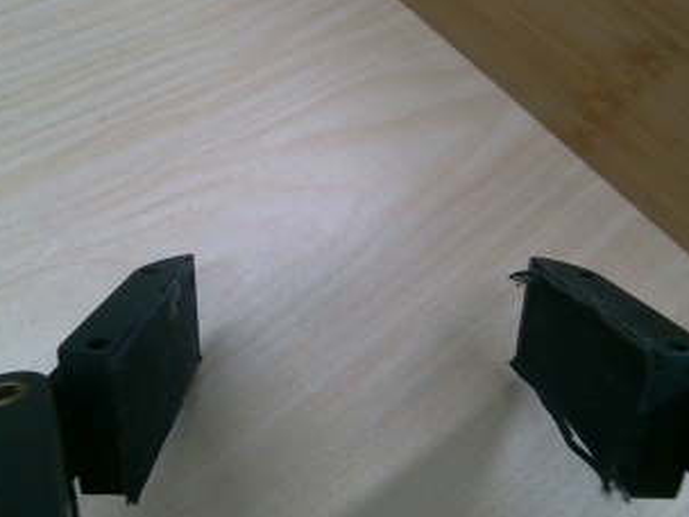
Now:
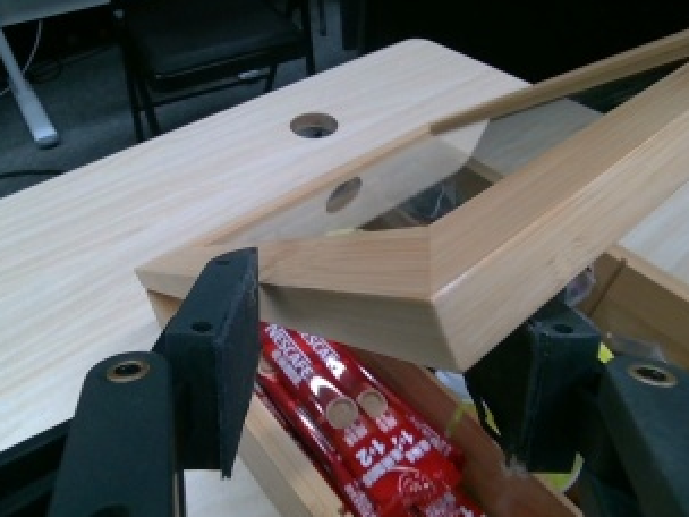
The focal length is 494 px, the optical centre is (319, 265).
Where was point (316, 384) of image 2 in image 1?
out of view
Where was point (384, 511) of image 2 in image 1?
out of view
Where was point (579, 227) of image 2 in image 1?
moved
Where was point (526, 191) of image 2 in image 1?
moved
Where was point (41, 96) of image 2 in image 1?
out of view
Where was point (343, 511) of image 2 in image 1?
out of view
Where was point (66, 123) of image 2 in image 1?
out of view
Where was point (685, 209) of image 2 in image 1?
out of view
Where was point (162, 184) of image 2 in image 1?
out of view
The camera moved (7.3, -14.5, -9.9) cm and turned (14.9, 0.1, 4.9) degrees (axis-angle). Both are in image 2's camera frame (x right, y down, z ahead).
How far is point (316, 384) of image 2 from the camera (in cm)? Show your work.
Match in image 1: out of view, so can't triangulate
Depth ≈ 24.1 cm
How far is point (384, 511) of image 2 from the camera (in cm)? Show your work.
Match in image 1: out of view, so can't triangulate
Depth ≈ 20.7 cm
